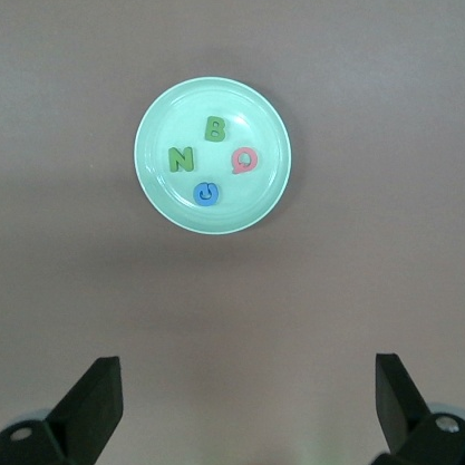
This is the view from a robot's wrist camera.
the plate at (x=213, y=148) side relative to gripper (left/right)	Left
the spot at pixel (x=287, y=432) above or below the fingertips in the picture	Below
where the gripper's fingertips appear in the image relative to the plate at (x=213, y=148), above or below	Below
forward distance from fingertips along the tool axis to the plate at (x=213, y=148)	414 mm
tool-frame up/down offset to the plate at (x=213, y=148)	Up by 87 mm
